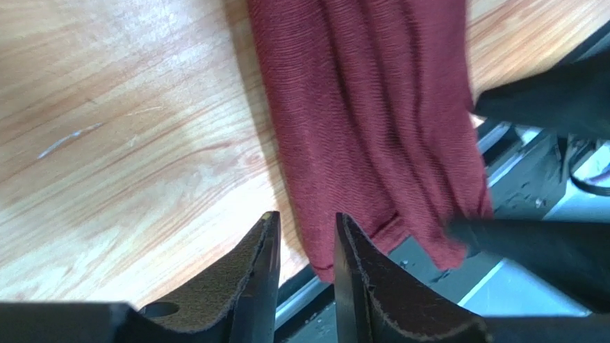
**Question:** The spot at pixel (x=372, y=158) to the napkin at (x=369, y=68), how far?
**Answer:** Approx. 4.0 cm

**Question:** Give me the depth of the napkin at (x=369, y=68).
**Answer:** Approx. 16.8 cm

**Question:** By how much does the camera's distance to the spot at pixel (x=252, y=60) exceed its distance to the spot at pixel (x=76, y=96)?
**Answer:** Approx. 2.9 cm

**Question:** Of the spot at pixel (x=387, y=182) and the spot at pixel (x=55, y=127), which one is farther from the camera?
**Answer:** The spot at pixel (x=387, y=182)

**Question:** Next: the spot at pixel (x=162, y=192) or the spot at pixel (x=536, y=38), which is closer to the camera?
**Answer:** The spot at pixel (x=162, y=192)

